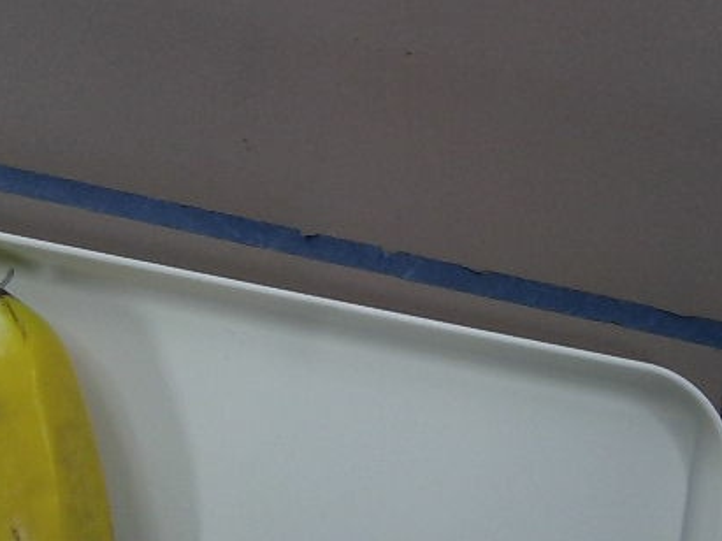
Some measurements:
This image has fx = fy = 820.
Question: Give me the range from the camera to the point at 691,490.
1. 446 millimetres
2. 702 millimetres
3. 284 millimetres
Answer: 3

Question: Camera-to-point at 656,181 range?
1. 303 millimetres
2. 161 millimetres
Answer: 1

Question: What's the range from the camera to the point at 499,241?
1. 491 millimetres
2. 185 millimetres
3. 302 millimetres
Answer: 3

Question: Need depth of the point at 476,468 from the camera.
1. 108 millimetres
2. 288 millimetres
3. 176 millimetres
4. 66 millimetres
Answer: 2

